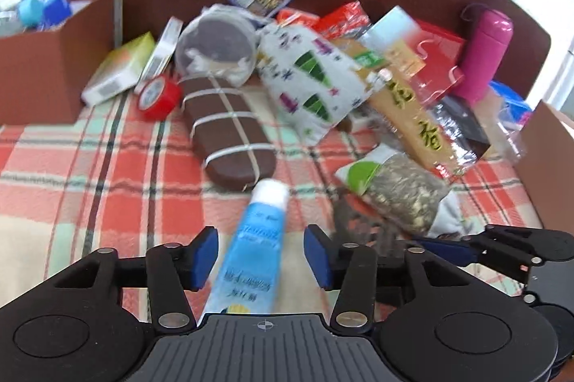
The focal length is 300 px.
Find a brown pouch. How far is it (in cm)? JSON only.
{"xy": [228, 124], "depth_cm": 25.7}
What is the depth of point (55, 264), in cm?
17.0
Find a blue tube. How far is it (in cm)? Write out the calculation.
Location: (256, 249)
Opposite edges: (229, 243), (281, 262)
Size in the image = √((281 - 229)² + (262 - 243)²) = 55 px
True size ≈ 3.8 cm
Distance = focal length · true size / size in the image = 300 · 3.8 / 55 = 20.7 cm
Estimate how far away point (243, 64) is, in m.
0.343
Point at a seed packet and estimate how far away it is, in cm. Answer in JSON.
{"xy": [392, 185], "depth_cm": 24.5}
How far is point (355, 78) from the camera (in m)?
0.289
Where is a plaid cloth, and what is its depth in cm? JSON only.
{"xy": [28, 176], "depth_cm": 21.2}
